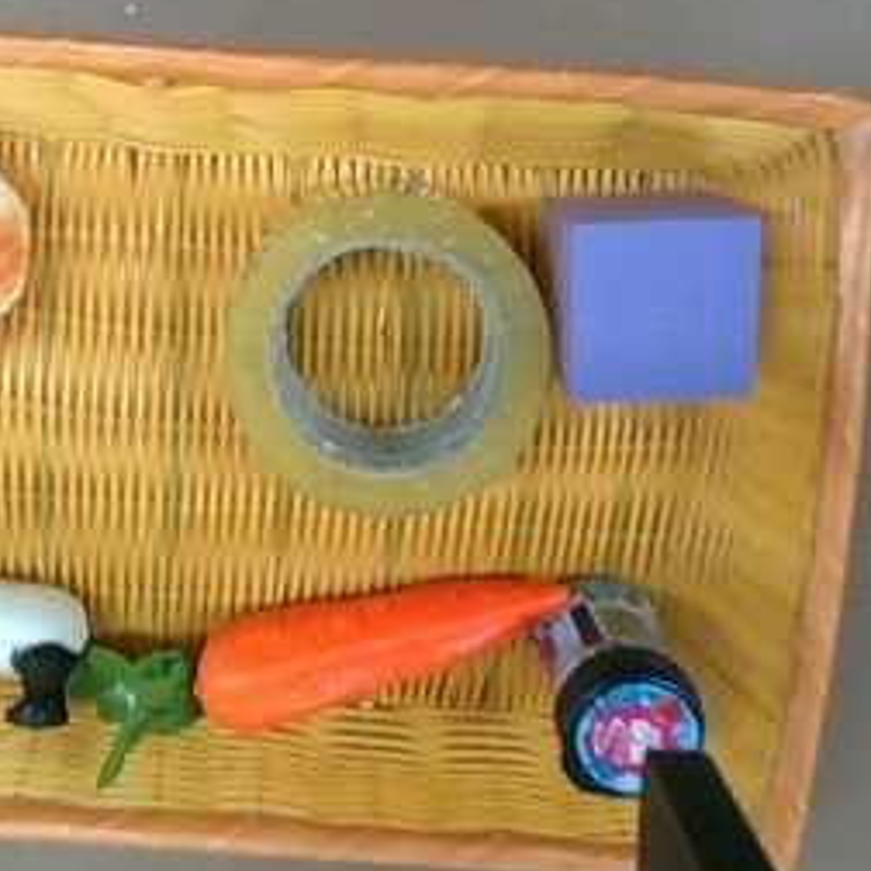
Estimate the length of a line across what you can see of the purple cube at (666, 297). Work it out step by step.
Physical span ≈ 6.6 cm
Edges: (554, 297), (762, 297)
Span in the image = 762 − 554 = 208 px
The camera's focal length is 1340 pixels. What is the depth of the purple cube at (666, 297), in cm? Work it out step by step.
Depth = focal length × physical span ÷ span in the image = 1340 × 6.6 ÷ 208 = 42.5 cm
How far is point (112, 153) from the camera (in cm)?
48.4
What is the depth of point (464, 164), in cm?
48.0
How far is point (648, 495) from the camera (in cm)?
51.0
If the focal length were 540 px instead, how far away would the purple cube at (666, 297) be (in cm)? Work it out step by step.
Depth = focal length × physical span ÷ span in the image = 540 × 6.6 ÷ 208 = 17.1 cm
